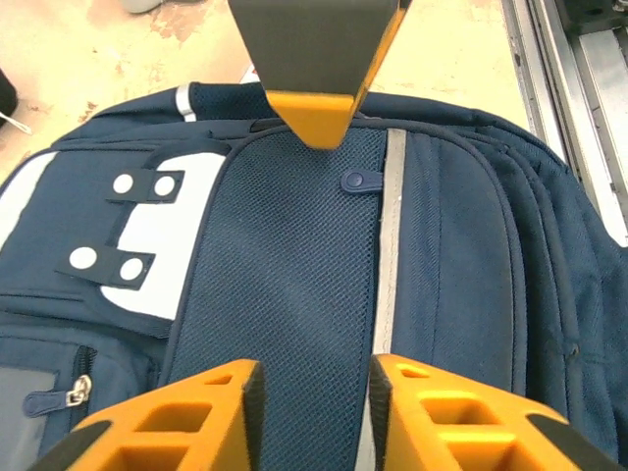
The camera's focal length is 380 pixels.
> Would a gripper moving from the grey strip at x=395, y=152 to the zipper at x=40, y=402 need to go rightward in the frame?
no
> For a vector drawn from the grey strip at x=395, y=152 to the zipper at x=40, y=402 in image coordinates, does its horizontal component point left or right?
left
